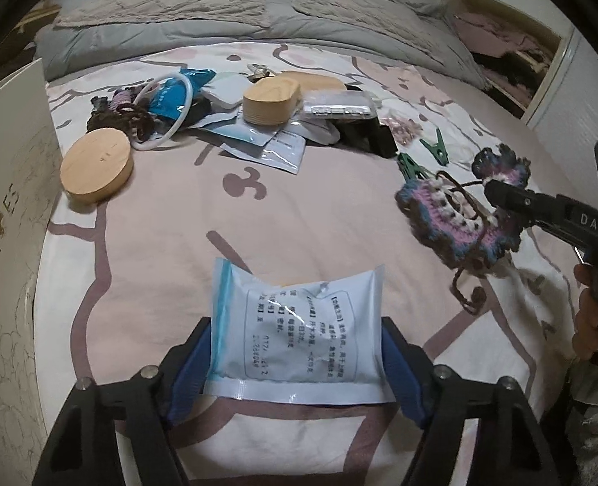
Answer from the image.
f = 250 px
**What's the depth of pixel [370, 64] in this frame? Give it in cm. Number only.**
45.6

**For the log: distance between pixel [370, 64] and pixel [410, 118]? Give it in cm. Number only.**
28.0

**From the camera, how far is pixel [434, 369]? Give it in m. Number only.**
0.070

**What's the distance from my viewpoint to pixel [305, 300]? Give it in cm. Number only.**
10.5

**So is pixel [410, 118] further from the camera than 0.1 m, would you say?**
Yep

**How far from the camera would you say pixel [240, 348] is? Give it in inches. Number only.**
3.8

